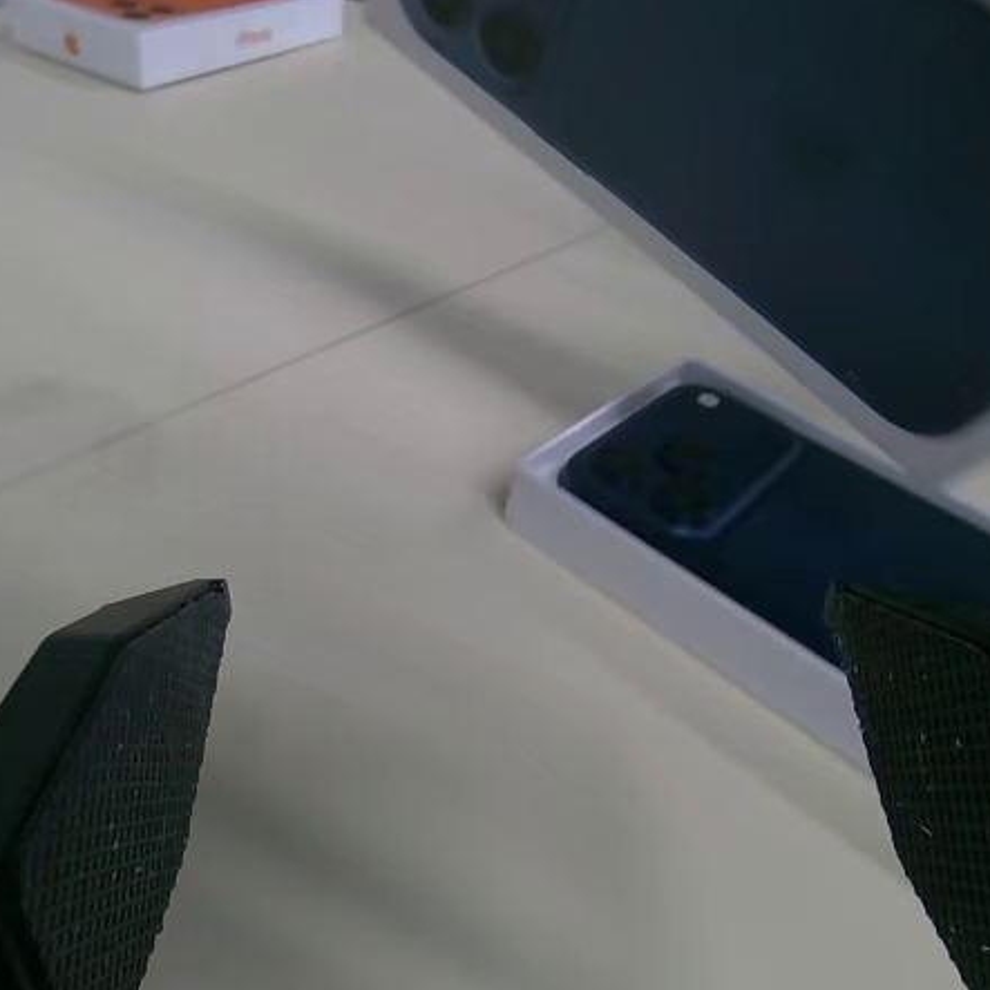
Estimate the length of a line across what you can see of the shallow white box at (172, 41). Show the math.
Real span ~ 16.2 cm
Edge pixels: (18, 41), (320, 41)
Span in the image = 320 - 18 = 302 px
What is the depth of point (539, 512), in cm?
21.2
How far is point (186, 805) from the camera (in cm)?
8.9
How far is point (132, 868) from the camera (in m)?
0.073
